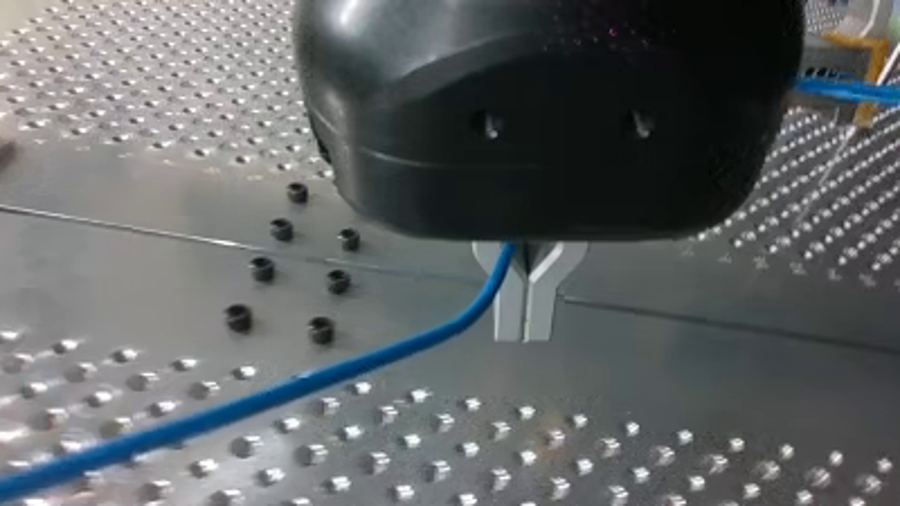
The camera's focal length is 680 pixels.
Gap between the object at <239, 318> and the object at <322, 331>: 0.021 m
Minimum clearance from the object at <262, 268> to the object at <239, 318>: 0.021 m
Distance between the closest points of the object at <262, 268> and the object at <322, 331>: 0.033 m
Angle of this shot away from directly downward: 54°
